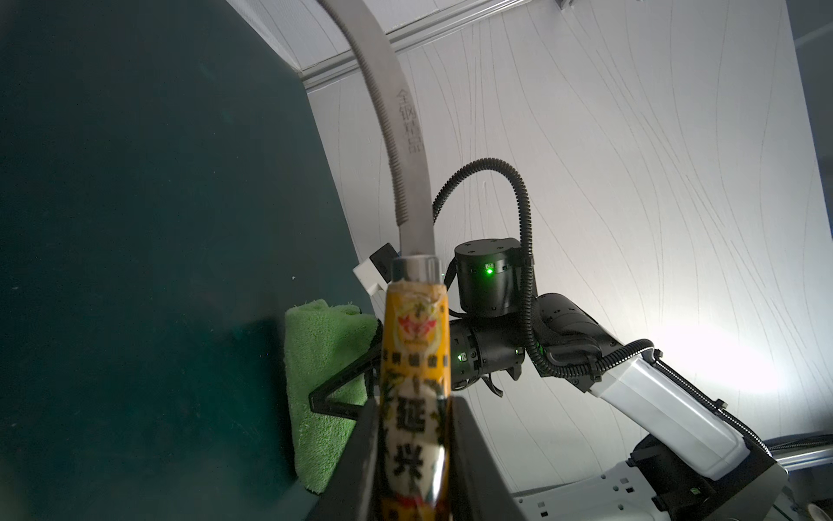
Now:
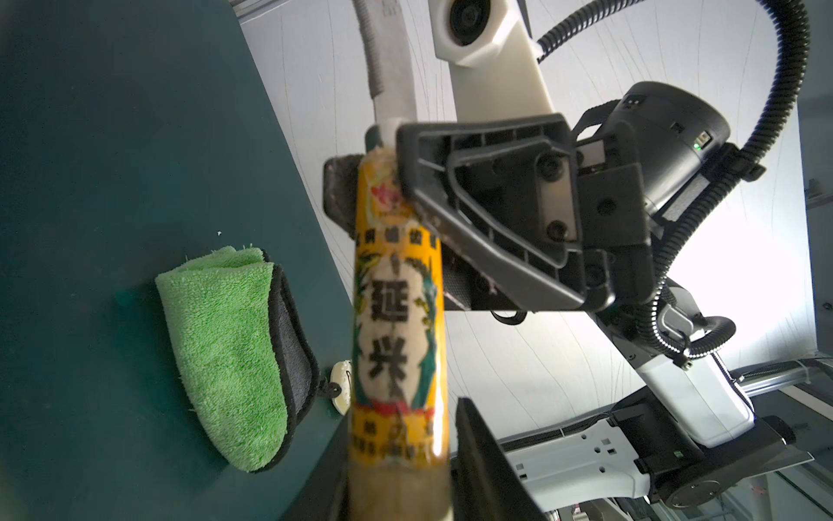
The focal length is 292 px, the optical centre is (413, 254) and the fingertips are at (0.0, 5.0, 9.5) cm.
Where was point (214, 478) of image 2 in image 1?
[286, 488]
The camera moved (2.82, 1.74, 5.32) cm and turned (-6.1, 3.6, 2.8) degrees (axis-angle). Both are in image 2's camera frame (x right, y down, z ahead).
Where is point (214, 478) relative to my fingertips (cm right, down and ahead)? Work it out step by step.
Match in image 1: (286, 488)
Lens distortion: small
Without the rotation = (286, 488) rotated by (6.1, -3.6, -2.8) degrees = (285, 452)
Shift in x = 285 - 214 = 71 px
Pixels from centre = 285 - 413 = -128 px
Depth = (focal length * move right - pixels from centre * move ahead) / shift = (292 * 2.82 - (-128) * 5.32) / 71 = (823.44 - (-680.96)) / 71 = 1504.4 / 71 = 21.2 cm
Right of the camera: about -14.5 cm
Down from the camera: about 15.3 cm
Offset = (right, down, depth) - fingertips = (-14.5, 15.3, 21.2) - (0.0, 5.0, 9.5) = (-14.5, 10.3, 11.7) cm
Would the fingertips close on that exact spot? no
